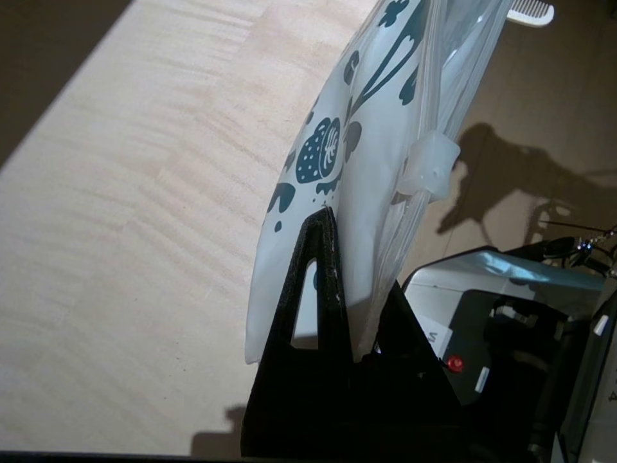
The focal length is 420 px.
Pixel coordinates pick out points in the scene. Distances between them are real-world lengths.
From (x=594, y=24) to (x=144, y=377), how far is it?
1548 mm

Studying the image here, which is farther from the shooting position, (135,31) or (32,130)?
(135,31)

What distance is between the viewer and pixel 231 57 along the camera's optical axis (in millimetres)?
258

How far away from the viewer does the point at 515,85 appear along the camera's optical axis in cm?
116.4

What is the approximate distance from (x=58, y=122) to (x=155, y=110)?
2.22 inches

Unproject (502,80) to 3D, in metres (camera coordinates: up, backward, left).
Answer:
(0.419, -1.168, -0.537)

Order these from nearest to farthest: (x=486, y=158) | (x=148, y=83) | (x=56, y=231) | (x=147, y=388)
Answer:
(x=147, y=388)
(x=56, y=231)
(x=148, y=83)
(x=486, y=158)

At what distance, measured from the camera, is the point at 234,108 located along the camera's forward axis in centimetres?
24.6

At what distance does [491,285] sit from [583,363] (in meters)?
0.304

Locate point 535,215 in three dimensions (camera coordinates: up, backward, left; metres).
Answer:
(0.041, -1.053, -0.565)

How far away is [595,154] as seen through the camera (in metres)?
1.117

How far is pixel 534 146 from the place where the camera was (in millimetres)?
1112

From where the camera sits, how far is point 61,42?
259mm

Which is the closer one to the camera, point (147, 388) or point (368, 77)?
point (368, 77)

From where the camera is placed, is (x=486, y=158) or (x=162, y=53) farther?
(x=486, y=158)

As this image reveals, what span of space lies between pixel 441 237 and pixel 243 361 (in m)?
0.893

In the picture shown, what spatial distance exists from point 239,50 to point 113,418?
21.7 cm

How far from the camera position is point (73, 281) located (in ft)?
0.685

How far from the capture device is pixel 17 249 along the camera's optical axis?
21.3cm

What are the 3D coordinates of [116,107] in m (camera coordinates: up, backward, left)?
(0.073, -0.244, 0.114)

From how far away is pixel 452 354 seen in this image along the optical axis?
686 mm

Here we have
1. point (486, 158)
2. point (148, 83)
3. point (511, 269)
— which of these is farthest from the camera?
point (486, 158)

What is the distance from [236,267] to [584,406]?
1.245 feet
